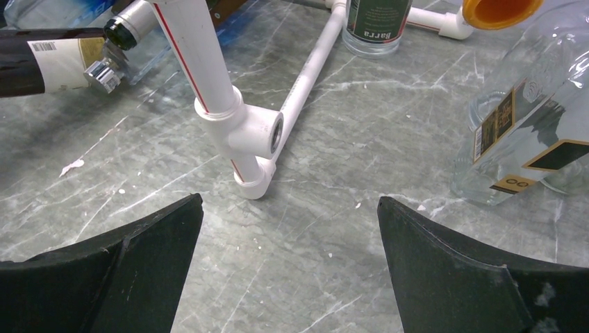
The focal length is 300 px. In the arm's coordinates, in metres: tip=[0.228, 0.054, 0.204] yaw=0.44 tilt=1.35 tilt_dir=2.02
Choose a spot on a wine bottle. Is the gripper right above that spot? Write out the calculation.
Wine bottle: pixel (48, 55)
Going straight down, the gripper lands at: (300, 268)
Gap right in the picture: about -0.296 m
Gap up in the picture: about 0.226 m
Picture right, in the arm's axes = (cos(yaw), sin(yaw)) = (cos(0.44), sin(0.44)) = (0.905, 0.426)
Picture up, in the arm's axes = (-sin(yaw), cos(yaw)) = (-0.426, 0.905)
Move = gap right * picture right + gap up * picture up = -0.296 * (0.905, 0.426) + 0.226 * (-0.426, 0.905) = (-0.364, 0.078) m
New position = tip + move = (0.228, 0.054) + (-0.364, 0.078) = (-0.136, 0.132) m
Distance to move = sqrt((-0.364)^2 + 0.078^2) = 0.372 m
Lined up (within 0.02 m)? 0.372 >= 0.02, so no
